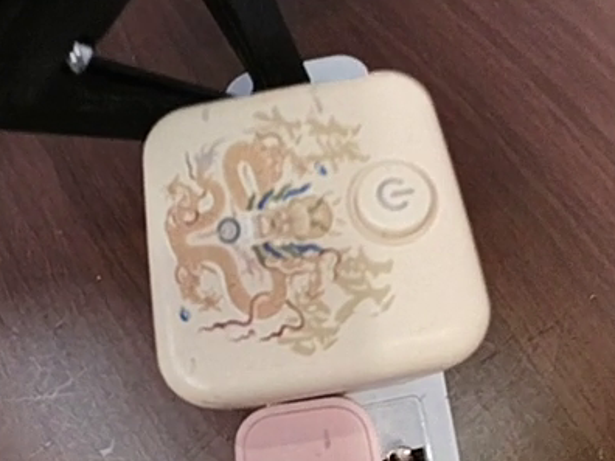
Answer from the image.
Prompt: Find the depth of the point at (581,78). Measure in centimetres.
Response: 19.6

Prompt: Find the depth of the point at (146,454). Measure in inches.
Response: 6.4

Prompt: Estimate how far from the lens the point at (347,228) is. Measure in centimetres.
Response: 8.6

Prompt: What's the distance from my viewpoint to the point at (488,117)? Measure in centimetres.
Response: 19.3

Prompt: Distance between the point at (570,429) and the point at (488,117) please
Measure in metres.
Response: 0.118

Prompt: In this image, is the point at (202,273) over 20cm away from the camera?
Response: No.

